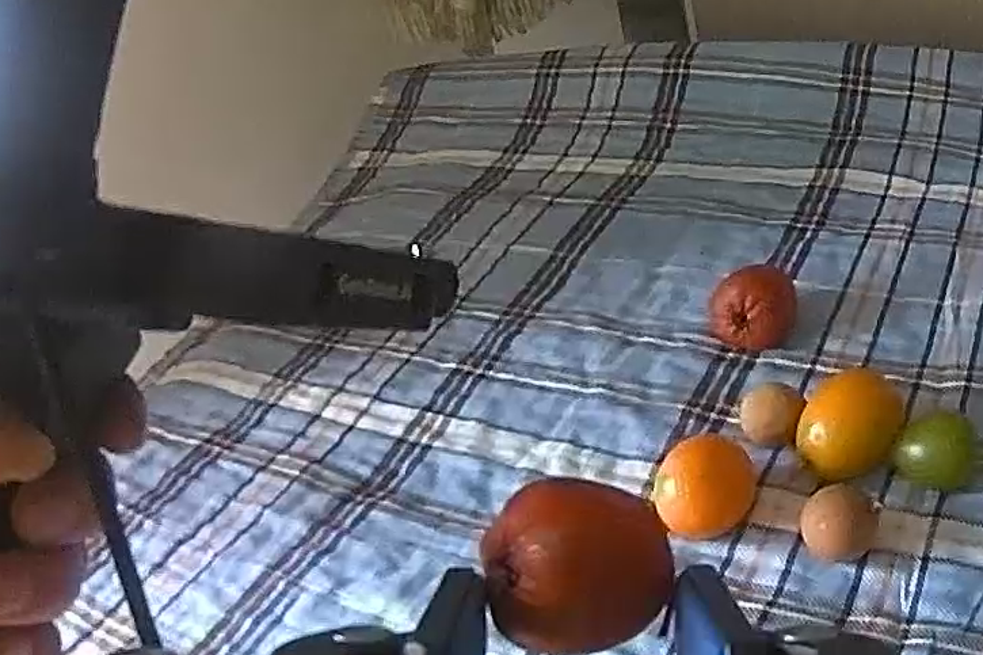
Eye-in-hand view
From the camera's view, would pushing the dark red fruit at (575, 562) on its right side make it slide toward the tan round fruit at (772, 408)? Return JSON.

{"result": "no"}

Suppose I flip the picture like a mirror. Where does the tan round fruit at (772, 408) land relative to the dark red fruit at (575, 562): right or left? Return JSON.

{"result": "left"}

